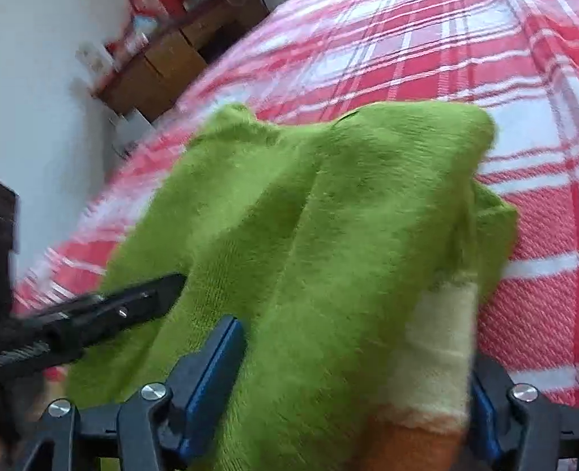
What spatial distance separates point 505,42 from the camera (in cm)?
18.4

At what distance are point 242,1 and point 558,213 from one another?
7.850 ft

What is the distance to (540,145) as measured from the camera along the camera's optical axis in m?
0.126

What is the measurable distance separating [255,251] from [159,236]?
0.074 meters

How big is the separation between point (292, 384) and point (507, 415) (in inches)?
2.12

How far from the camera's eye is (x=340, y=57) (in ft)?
1.035

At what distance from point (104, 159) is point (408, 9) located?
77.03 inches

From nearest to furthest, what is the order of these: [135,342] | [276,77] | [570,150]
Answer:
[570,150] < [135,342] < [276,77]

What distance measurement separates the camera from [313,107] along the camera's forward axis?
0.890 ft

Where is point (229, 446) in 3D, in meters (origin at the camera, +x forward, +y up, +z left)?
(0.082, -0.057, 0.018)

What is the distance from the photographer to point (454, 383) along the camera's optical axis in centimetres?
7.6

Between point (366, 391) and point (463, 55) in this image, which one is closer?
point (366, 391)

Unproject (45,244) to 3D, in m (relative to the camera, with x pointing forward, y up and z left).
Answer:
(1.545, -0.048, 1.324)

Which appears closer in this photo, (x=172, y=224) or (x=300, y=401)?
(x=300, y=401)

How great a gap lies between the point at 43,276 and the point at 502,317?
1.935 ft

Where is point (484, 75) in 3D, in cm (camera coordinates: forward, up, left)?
(17.7, 10.1, -11.9)

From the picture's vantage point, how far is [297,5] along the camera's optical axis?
703 mm

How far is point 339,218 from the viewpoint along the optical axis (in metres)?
0.102

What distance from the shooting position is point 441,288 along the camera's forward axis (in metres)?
0.092

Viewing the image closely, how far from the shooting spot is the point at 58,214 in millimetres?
1611

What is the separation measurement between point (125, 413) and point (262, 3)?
260.1 cm

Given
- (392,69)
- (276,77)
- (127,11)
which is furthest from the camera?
(127,11)

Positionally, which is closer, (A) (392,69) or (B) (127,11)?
(A) (392,69)
